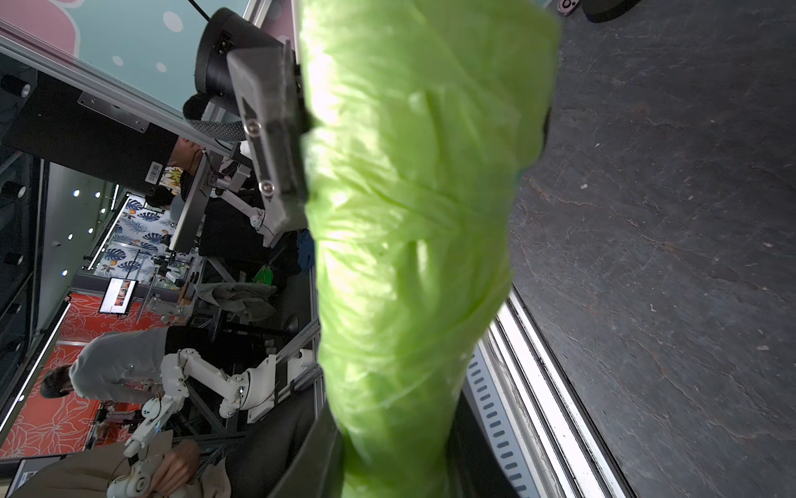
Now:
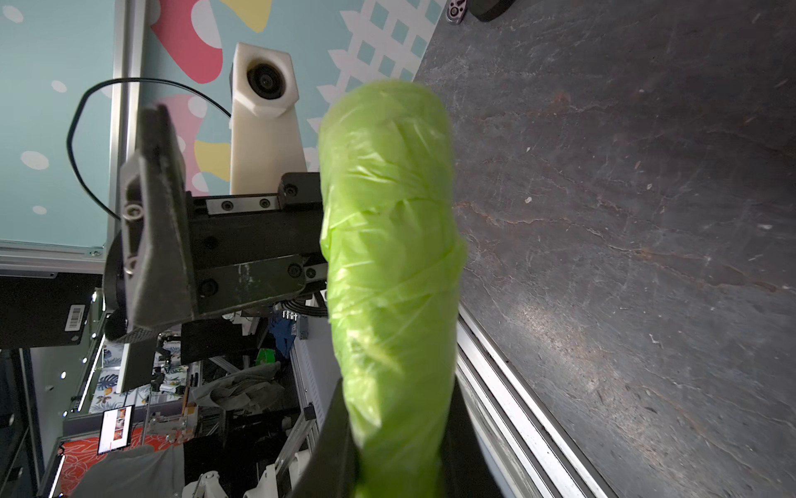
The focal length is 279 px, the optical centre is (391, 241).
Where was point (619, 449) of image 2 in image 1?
[598, 379]
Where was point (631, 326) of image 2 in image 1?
[638, 296]
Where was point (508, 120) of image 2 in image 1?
[587, 116]
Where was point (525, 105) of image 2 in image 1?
[607, 107]
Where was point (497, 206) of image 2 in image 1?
[554, 185]
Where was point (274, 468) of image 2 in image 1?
[275, 358]
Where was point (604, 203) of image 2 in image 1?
[648, 202]
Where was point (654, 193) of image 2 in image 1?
[692, 203]
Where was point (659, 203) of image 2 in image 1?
[694, 212]
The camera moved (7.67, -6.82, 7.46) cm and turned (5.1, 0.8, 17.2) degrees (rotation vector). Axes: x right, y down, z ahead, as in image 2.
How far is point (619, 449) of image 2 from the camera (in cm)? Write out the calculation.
Match in image 1: (598, 379)
Lens distortion: small, but non-square pixels can throw off triangulation
Estimated depth ≈ 24.3 cm
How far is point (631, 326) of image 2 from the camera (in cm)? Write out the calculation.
Match in image 1: (638, 296)
Lens distortion: small
Corrected for the turn = (638, 296) rotated by (-5.1, -0.8, -17.2) degrees = (642, 246)
Shift in y = 246 - 326 = -80 px
Pixels from centre = 246 - 241 = 5 px
Depth = (focal length * move down - pixels from centre * move ahead) / shift = (279 * (-6.82) - 5 * 7.46) / (-80) = (-1902.78 - 37.3) / (-80) = -1940.08 / (-80) = 24.3 cm
